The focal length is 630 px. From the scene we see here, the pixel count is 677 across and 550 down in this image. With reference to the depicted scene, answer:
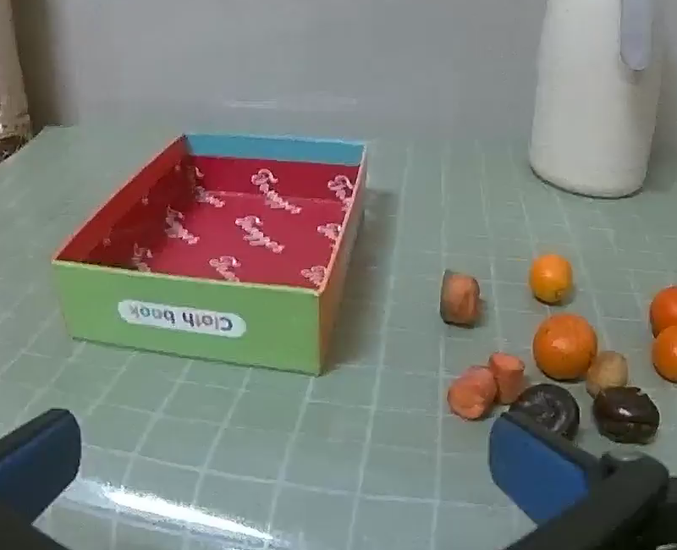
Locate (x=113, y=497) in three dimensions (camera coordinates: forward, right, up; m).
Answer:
(0.269, -0.104, -0.105)

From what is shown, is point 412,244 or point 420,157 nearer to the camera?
point 412,244

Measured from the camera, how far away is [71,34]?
73.4 cm

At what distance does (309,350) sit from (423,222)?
0.725 feet

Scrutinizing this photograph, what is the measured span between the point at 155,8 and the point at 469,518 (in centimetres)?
68.0

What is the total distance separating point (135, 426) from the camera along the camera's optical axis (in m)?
0.31

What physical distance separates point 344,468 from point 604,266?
288mm

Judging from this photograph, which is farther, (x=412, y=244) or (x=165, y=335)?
(x=412, y=244)

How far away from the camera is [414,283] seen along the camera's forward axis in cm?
44.8

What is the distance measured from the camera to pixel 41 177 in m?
0.61

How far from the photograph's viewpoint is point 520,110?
69.5 cm

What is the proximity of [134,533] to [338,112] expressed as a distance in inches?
22.72

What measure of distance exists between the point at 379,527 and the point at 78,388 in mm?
187

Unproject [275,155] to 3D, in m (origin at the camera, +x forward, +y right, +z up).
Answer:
(0.539, -0.054, 0.104)

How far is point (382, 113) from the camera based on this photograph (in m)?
0.73

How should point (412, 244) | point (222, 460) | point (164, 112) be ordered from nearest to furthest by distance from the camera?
point (222, 460) → point (412, 244) → point (164, 112)

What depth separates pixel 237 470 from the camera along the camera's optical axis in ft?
0.95

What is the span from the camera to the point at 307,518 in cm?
26.8

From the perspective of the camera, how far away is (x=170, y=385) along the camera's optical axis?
34.2cm

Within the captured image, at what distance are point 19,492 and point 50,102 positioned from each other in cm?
81.7

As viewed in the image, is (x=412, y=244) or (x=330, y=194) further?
(x=330, y=194)

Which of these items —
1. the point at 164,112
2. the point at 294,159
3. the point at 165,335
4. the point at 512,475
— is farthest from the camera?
the point at 164,112

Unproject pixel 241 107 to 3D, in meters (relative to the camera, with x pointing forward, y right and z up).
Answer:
(0.753, -0.118, 0.207)
